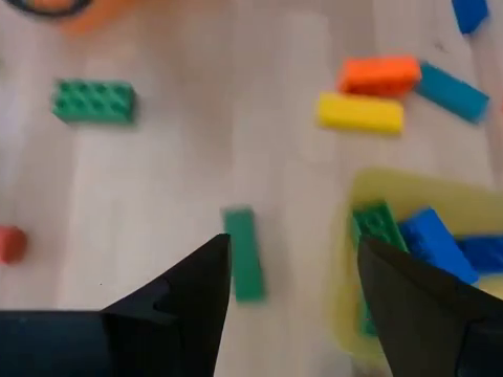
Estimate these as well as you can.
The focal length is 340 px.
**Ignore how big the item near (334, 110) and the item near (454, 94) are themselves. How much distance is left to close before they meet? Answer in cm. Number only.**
3.1

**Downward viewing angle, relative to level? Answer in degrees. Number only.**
76

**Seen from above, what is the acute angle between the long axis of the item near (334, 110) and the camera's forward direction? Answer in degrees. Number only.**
86

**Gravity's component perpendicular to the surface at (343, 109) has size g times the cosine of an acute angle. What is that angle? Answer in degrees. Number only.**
7

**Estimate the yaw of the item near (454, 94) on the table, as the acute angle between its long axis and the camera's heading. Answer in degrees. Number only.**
60

